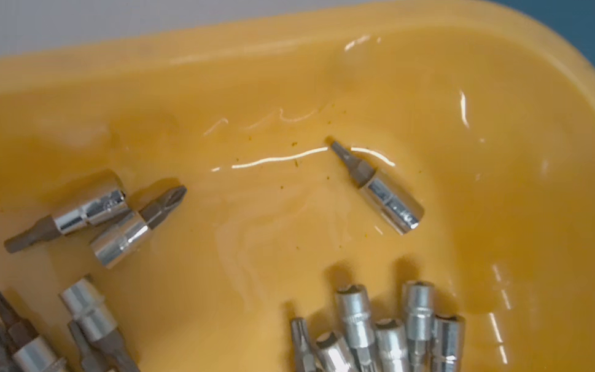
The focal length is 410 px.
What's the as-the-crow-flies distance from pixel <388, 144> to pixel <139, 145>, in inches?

Approximately 3.5 inches

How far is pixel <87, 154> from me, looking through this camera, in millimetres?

Approximately 115 millimetres

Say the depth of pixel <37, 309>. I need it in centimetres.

Approximately 11.6 centimetres

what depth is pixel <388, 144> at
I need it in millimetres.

Approximately 160 millimetres

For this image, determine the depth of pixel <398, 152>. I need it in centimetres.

Approximately 16.2 centimetres

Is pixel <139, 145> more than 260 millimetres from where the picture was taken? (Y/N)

N

